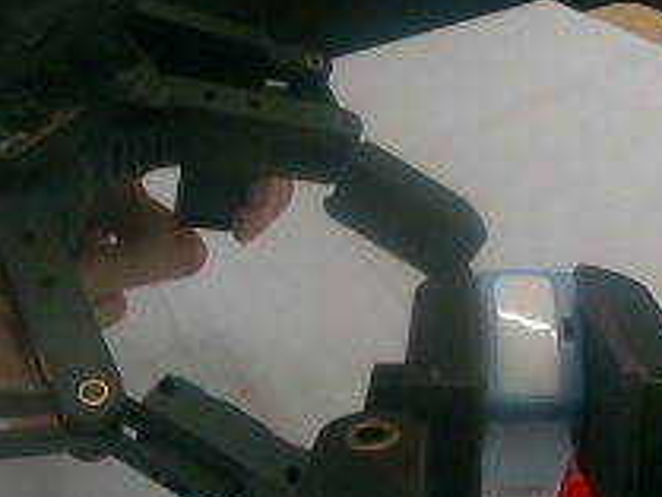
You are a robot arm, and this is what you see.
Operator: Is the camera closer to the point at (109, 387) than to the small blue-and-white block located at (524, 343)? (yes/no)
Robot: no
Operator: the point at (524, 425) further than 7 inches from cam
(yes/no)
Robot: no
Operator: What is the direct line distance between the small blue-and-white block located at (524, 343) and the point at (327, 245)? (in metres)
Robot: about 0.267 metres
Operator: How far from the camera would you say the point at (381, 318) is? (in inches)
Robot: about 12.0 inches
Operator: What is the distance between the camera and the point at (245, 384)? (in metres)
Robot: about 0.286 metres
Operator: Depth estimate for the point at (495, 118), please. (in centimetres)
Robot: about 43.0 centimetres
